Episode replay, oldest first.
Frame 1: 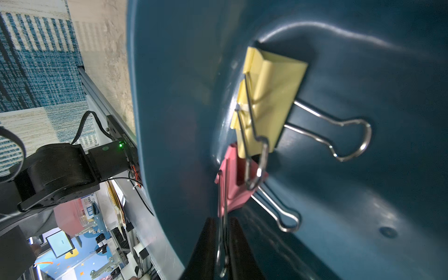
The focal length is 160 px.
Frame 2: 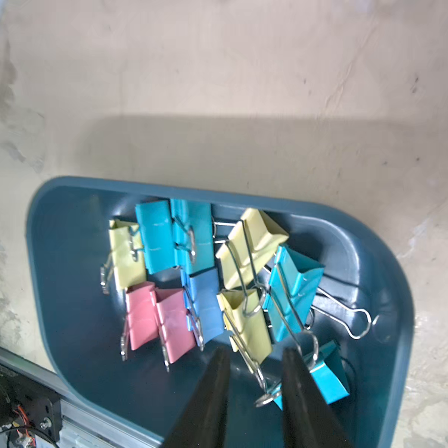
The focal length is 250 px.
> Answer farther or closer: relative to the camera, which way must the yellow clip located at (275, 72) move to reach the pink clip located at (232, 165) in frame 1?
Farther.
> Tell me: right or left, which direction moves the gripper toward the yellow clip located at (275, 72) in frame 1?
Right.
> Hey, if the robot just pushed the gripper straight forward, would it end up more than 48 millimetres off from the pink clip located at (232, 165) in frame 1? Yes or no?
No.
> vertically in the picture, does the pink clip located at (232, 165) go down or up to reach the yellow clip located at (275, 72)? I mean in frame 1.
Up.
